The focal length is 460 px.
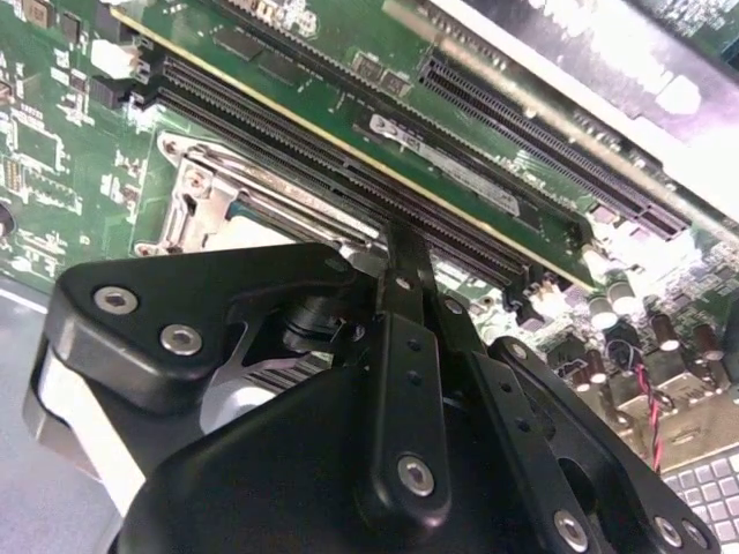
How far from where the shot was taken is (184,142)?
0.500 ft

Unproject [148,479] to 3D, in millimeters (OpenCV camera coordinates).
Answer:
(-28, 26, 58)

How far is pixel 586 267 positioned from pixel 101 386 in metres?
0.123

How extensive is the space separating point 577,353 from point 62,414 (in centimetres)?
16.6

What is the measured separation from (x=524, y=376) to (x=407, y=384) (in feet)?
0.147

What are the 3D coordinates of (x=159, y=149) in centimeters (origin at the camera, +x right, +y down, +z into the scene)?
(-7.1, -4.3, 15.6)

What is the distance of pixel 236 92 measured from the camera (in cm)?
13.5

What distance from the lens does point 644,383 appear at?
15.9 cm

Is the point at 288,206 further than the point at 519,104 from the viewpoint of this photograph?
Yes

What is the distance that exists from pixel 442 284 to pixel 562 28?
0.421 ft

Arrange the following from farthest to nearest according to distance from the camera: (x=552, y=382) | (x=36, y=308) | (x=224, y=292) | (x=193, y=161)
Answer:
1. (x=36, y=308)
2. (x=193, y=161)
3. (x=552, y=382)
4. (x=224, y=292)

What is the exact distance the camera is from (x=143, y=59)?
12.5 centimetres

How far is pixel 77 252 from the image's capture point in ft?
0.654

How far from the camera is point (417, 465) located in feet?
0.218

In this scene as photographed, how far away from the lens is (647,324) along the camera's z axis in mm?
172

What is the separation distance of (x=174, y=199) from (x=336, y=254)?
74mm

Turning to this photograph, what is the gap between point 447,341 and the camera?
111 mm

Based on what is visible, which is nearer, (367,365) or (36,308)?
(367,365)

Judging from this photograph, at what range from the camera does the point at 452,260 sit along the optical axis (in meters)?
0.163

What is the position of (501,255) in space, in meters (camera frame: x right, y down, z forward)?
(0.046, -0.006, 0.157)

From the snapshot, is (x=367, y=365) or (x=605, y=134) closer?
(x=367, y=365)

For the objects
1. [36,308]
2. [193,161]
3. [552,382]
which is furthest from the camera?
[36,308]

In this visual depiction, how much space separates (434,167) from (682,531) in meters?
0.093
